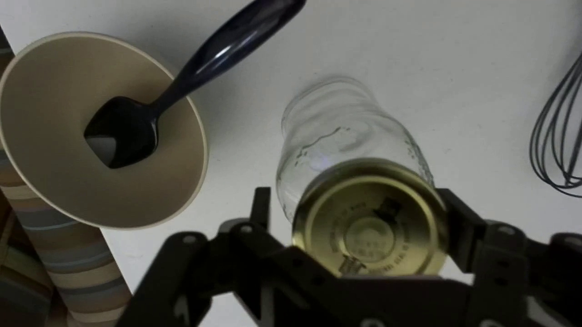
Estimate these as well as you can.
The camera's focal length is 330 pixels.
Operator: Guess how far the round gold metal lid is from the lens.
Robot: 5.8in
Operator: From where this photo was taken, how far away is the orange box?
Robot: not in frame
